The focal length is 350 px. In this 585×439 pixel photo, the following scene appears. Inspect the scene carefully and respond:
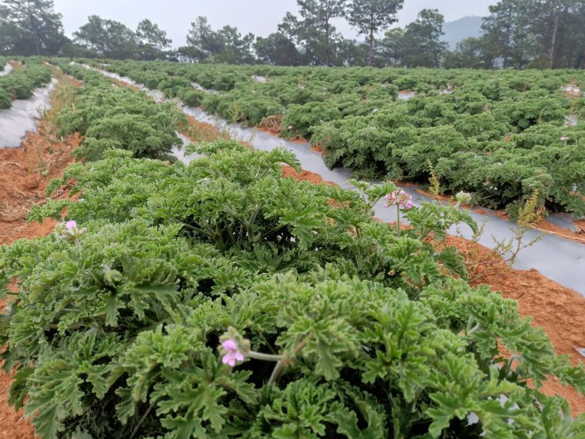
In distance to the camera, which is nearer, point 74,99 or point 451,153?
point 451,153

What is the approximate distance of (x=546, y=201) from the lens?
15.2 ft

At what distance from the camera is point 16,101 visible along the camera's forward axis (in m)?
12.4

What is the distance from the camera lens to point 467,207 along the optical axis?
481 cm

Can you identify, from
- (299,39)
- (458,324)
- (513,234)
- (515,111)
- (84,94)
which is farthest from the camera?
(299,39)

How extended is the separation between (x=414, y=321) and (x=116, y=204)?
6.77 feet

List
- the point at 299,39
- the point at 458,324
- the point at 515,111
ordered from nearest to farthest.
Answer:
the point at 458,324
the point at 515,111
the point at 299,39

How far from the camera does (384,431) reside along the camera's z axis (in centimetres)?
129

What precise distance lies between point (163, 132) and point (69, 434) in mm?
5228

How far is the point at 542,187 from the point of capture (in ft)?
13.3

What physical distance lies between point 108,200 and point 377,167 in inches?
172

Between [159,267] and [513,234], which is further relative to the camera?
[513,234]

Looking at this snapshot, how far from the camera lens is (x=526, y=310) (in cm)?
305

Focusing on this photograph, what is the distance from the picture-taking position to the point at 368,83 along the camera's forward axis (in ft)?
48.8

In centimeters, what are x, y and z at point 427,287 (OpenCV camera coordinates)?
(68, 34, 178)

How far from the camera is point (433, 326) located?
50.5 inches

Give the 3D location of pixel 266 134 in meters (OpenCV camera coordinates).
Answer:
(-0.66, -2.13, 8.82)

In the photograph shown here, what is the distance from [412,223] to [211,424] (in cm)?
174

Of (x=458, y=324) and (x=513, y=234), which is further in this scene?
(x=513, y=234)

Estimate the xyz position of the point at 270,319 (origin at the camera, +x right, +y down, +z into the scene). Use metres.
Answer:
(-0.09, 0.42, 1.49)

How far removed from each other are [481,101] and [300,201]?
26.5 feet

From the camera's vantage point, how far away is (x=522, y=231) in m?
3.40

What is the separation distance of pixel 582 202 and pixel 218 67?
78.6 feet
